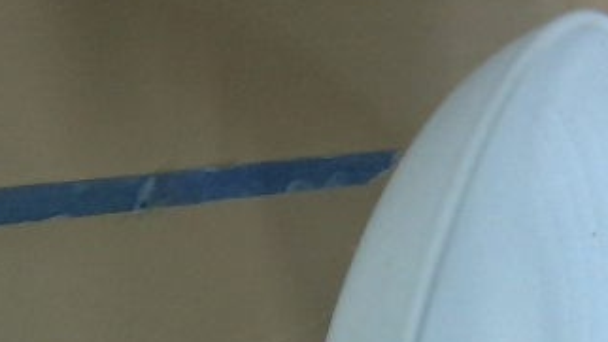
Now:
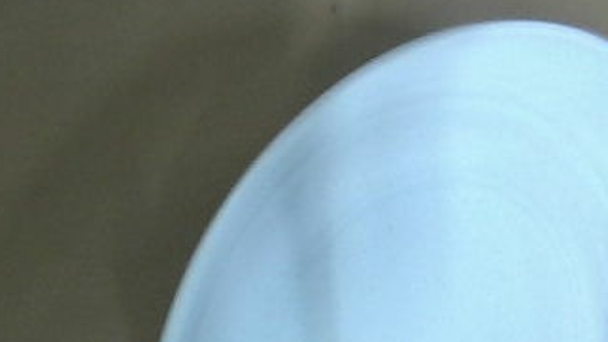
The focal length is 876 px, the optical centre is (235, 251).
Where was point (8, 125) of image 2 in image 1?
out of view
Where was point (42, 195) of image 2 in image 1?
[315, 7]
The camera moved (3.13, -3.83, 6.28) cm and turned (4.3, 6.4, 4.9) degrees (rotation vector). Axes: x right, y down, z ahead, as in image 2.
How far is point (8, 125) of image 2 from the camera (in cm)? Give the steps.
Match in image 1: out of view, so can't triangulate
Depth by eye ≈ 18.3 cm
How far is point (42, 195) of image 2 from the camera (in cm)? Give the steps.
Match in image 1: (315, 7)
Lens distortion: small
Without the rotation = (315, 7) rotated by (-4.3, -6.4, -4.9) degrees = (199, 75)
Parallax in x = 199 - 42 = 157 px
Pixels from centre = 199 - 235 = -36 px
Depth = (focal length · move right - pixels from centre · move ahead) / parallax = (876 · 3.13 - (-36) · 6.28) / 157 = (2741.88 - (-226.08)) / 157 = 2967.96 / 157 = 18.9 cm
